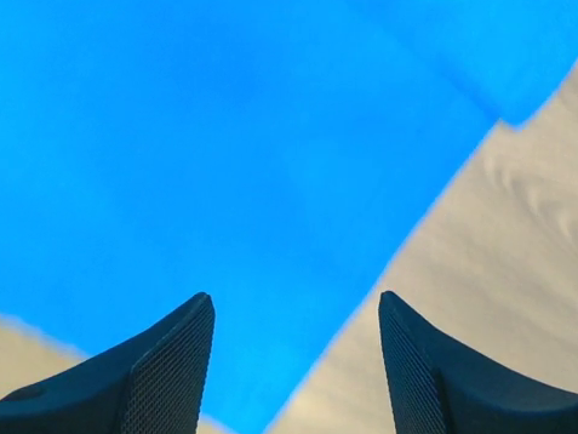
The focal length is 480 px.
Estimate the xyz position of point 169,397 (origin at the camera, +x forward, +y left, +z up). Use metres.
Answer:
(0.103, 0.026, -0.039)

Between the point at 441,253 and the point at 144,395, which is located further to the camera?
the point at 441,253

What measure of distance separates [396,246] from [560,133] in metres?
0.100

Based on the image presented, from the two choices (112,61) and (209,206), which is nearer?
(112,61)

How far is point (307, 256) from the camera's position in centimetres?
25.7

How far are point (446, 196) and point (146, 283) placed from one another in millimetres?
166

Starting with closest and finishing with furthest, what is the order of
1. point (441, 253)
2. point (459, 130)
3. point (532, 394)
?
1. point (532, 394)
2. point (459, 130)
3. point (441, 253)

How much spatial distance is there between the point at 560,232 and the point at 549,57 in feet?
0.309

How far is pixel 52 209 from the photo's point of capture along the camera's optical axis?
0.243 m

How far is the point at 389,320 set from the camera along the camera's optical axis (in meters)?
0.127

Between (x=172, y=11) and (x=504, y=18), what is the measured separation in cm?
14.9

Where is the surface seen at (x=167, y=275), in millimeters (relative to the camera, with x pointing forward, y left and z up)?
(258, 65, -32)

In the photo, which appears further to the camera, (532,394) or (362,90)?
(362,90)

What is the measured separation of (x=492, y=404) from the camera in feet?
0.197

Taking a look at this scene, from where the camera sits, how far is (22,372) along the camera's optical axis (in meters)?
0.278

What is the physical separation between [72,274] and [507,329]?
0.250 m

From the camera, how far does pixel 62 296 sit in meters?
0.261

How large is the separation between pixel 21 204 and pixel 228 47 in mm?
128

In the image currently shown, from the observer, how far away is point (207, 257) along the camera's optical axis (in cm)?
25.5

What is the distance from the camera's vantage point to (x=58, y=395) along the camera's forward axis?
74 millimetres

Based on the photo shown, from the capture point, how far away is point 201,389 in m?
0.130

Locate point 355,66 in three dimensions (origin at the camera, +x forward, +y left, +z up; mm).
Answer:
(223, -31, 69)

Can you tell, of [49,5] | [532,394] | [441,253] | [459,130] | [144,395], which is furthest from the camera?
[441,253]
